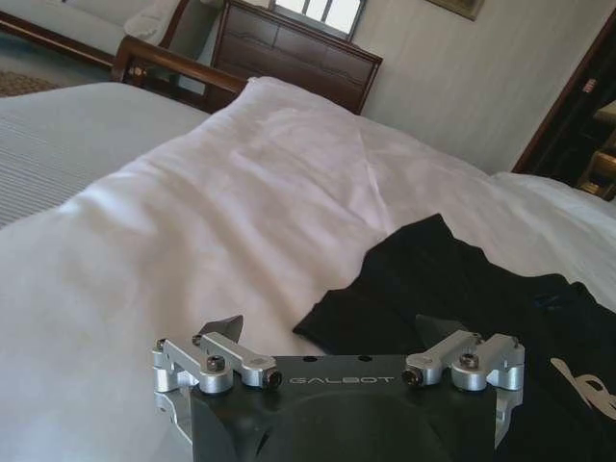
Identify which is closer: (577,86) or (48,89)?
(48,89)

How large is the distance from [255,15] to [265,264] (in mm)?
2712

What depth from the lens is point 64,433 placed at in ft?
0.47

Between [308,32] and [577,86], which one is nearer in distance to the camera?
[308,32]

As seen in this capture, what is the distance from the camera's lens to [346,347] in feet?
0.78

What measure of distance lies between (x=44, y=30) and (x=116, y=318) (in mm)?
2999

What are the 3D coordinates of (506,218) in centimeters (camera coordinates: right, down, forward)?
(39.4, -3.5, 75.4)

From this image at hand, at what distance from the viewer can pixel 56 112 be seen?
855 millimetres

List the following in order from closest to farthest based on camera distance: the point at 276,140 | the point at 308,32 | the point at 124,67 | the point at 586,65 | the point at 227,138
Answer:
the point at 227,138 → the point at 276,140 → the point at 124,67 → the point at 308,32 → the point at 586,65

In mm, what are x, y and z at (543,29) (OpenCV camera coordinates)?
(1821, -1615, 2926)

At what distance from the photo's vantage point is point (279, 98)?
41.60 inches

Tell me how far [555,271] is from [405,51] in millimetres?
2916

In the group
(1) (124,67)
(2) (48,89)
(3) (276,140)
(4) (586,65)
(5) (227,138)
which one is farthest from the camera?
(4) (586,65)

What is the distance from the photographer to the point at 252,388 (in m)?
0.12

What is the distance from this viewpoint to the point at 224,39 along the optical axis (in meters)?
2.59

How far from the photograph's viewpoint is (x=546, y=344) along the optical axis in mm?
329

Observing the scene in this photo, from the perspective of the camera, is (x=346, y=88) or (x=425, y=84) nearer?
(x=346, y=88)

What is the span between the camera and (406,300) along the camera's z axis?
30.4 centimetres

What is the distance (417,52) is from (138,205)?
3.24 meters

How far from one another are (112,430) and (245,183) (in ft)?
1.01

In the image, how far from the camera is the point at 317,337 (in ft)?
0.78

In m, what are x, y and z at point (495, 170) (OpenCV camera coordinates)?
(1.686, -0.598, 3.425)

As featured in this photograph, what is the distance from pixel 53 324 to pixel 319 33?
279.3 centimetres
